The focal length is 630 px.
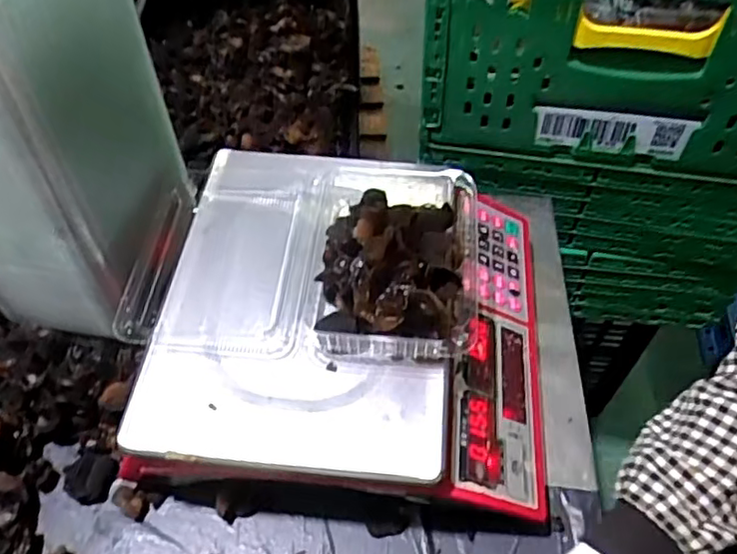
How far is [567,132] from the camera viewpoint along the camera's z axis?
2.172 feet

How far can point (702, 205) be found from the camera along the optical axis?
696 millimetres

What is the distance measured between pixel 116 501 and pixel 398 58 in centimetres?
199.0

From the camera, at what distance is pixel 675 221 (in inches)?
28.68

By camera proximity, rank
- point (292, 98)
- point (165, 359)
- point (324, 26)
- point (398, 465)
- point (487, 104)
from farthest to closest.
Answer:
point (324, 26)
point (292, 98)
point (487, 104)
point (165, 359)
point (398, 465)

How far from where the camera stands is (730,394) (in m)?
0.39

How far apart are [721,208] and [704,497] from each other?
0.43m

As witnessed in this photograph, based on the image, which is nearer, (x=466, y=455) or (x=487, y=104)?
(x=466, y=455)

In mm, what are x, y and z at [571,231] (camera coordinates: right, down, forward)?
(249, -56, 776)

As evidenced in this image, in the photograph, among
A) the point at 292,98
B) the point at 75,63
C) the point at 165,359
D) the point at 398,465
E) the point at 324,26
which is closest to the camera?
the point at 398,465

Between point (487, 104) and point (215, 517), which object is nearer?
point (215, 517)

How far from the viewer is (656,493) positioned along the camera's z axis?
37.2 centimetres

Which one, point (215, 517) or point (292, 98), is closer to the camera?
point (215, 517)

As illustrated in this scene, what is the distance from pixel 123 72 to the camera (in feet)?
1.74

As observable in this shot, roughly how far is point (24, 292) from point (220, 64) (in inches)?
25.07

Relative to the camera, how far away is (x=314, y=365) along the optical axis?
0.47 metres

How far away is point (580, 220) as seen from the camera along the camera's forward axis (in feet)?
2.49

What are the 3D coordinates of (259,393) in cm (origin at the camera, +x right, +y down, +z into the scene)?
(-7.9, 8.4, 45.9)

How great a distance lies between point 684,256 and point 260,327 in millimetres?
551

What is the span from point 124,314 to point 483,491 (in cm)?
29.6

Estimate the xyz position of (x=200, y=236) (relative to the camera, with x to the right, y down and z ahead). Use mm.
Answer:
(-145, -35, 547)

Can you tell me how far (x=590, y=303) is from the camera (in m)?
0.88

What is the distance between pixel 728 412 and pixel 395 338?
211 millimetres
